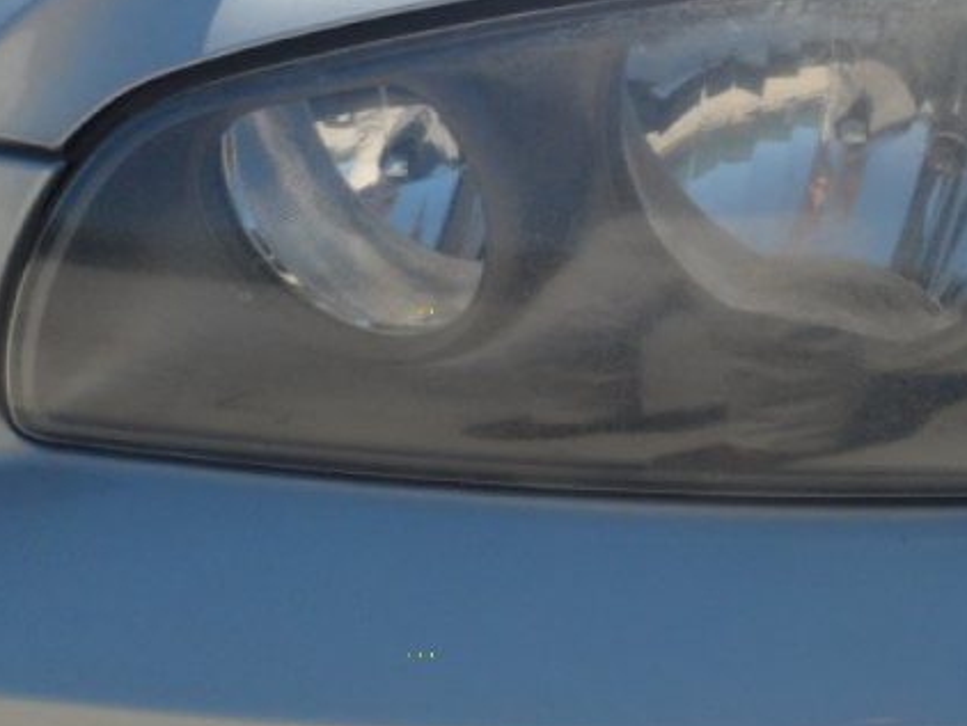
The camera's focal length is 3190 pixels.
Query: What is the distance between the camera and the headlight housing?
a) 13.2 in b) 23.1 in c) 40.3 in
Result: c
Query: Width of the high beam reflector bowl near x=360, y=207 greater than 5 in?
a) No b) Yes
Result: a
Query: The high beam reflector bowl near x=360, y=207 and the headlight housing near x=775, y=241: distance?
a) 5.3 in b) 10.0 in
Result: a
